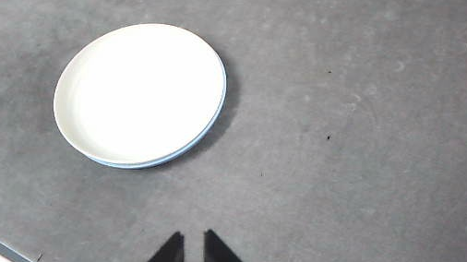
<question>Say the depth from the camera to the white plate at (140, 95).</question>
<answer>~0.508 meters.</answer>
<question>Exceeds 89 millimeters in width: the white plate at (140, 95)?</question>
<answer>Yes.</answer>
